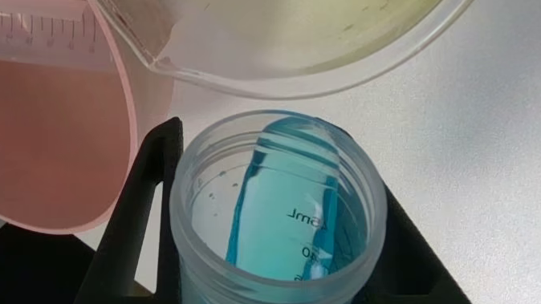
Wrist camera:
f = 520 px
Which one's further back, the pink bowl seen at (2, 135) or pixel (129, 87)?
The pink bowl seen at (2, 135) is further.
